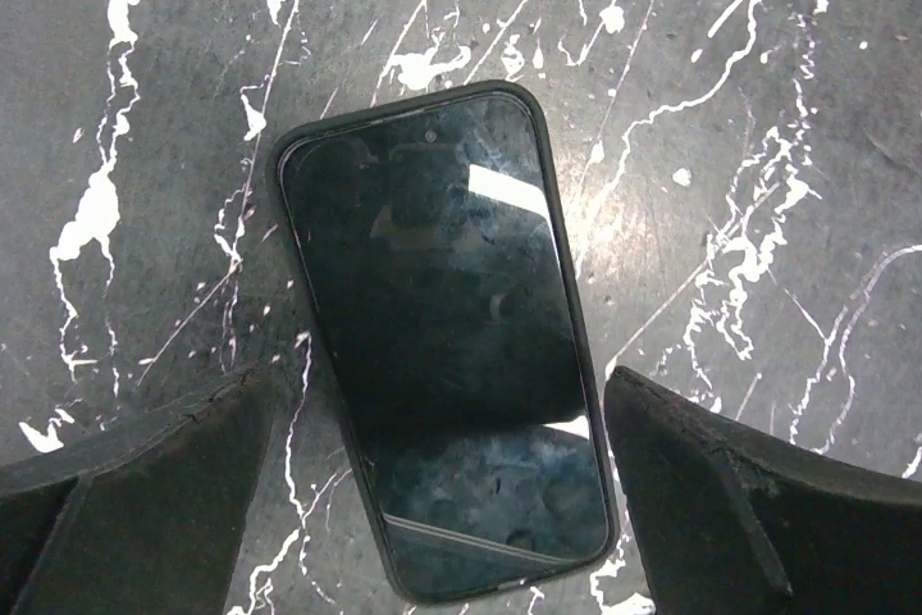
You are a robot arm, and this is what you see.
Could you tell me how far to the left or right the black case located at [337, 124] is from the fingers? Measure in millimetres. Should be 26 mm to the left.
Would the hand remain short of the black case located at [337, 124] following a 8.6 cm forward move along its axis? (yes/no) No
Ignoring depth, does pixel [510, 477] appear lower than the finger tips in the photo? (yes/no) Yes.
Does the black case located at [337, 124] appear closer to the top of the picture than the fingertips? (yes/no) Yes.
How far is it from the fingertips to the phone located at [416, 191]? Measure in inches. Estimated at 2.0 in.
